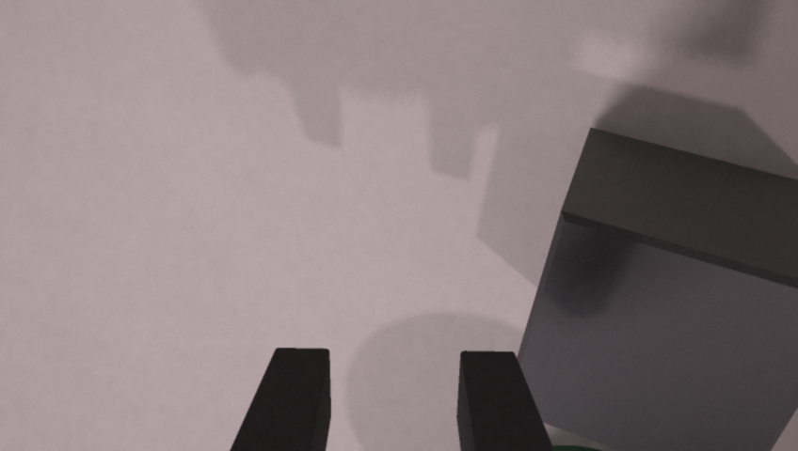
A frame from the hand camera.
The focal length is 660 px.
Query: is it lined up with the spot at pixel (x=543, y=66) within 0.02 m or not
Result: no
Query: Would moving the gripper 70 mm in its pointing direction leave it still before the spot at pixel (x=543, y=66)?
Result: no
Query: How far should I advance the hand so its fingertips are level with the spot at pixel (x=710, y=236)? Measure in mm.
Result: roughly 5 mm
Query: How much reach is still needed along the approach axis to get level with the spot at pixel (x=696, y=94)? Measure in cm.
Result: roughly 3.8 cm
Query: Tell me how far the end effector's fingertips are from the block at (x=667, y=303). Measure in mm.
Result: roughly 43 mm
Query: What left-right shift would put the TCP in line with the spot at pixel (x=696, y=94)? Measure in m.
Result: 0.057 m right
